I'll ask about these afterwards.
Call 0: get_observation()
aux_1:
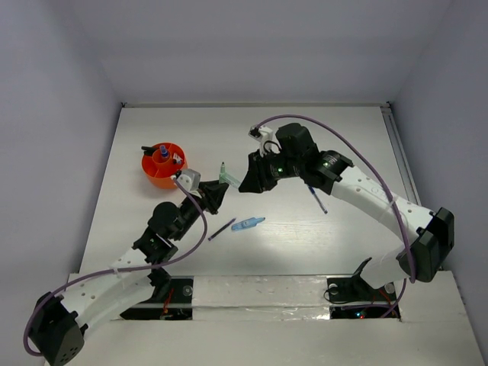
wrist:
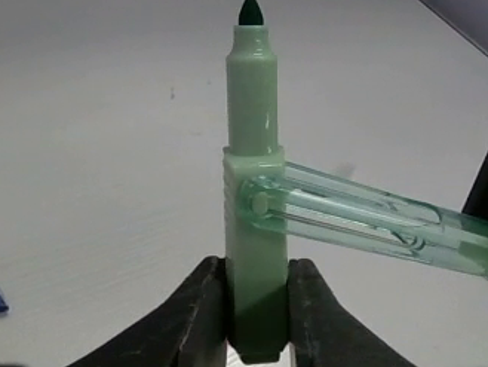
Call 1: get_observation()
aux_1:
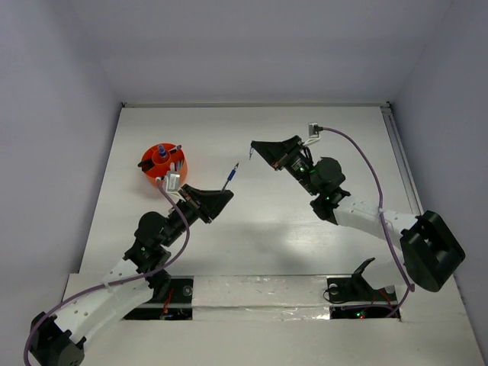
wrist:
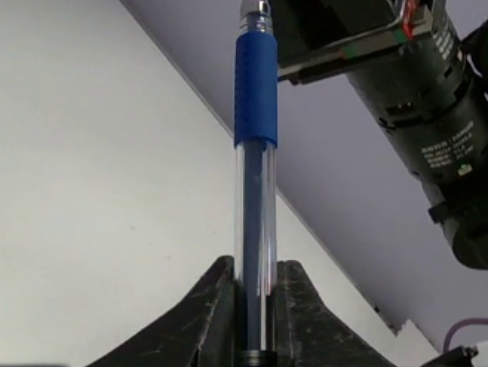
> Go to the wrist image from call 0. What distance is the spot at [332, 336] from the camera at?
90mm
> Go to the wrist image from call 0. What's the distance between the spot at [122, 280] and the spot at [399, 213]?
292mm
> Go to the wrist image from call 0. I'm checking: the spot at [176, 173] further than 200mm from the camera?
yes
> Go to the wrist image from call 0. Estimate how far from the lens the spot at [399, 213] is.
124mm
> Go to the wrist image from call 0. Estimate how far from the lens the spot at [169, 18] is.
622mm
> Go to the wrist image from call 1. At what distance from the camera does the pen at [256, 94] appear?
136mm
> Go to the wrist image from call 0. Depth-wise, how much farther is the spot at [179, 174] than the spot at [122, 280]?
80mm
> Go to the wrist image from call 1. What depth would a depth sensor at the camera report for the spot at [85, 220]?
512mm
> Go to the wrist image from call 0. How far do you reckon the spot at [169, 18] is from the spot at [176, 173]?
227mm
